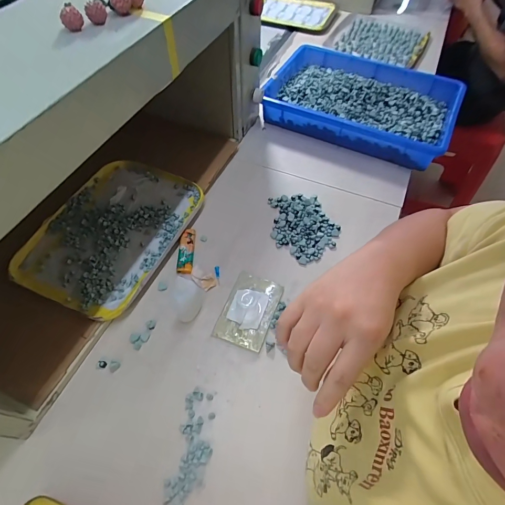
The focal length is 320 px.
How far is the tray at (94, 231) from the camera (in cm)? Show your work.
Endpoints: (155, 168), (55, 302)
True size ≈ 26.7 cm
Size in the image = sqrt((155 - 55)^2 + (302 - 168)^2) = 167 px
Distance from the camera = focal length * true size / size in the image = 320 * 26.7 / 167 = 51.2 cm
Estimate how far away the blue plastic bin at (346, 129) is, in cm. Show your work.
Endpoints: (265, 84), (453, 131)
True size ≈ 41.8 cm
Size in the image = sqrt((453 - 265)^2 + (131 - 84)^2) = 194 px
Distance from the camera = focal length * true size / size in the image = 320 * 41.8 / 194 = 68.9 cm
